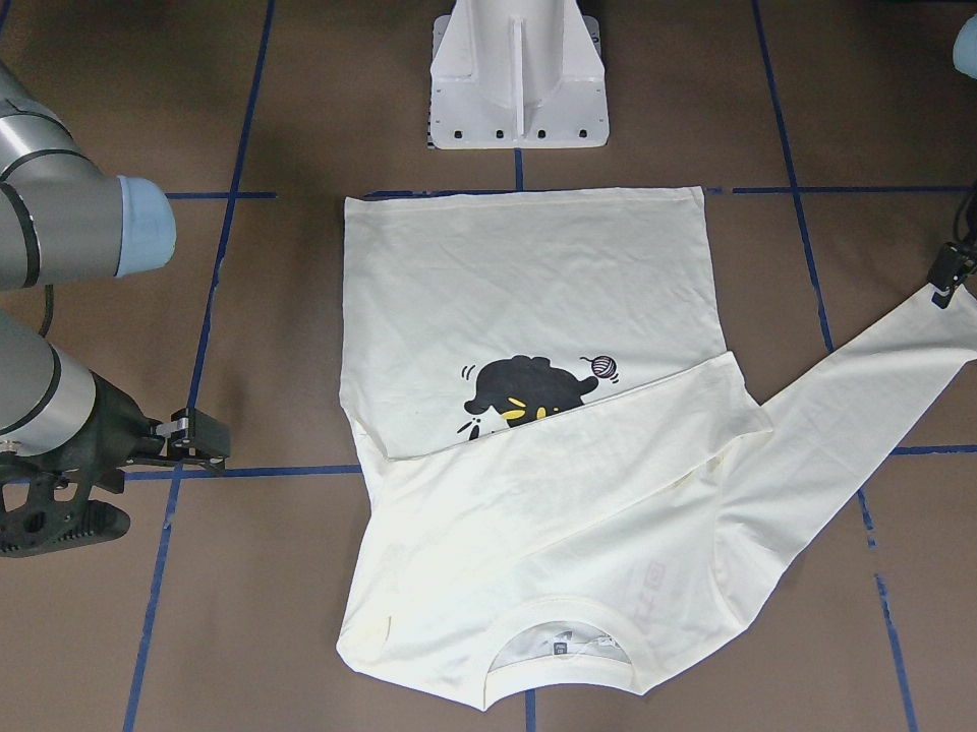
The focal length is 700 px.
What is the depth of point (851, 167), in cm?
105.2
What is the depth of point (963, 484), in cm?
84.6
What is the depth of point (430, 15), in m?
1.13
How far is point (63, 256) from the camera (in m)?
0.50
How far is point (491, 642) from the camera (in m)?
0.74
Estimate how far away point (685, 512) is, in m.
0.81
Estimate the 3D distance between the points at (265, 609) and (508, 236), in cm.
54.4
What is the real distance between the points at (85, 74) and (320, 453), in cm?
73.4
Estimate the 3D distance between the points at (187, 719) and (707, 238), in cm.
82.9
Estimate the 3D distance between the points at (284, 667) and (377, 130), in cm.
72.7
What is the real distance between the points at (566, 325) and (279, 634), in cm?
48.3
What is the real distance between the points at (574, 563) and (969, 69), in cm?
77.1
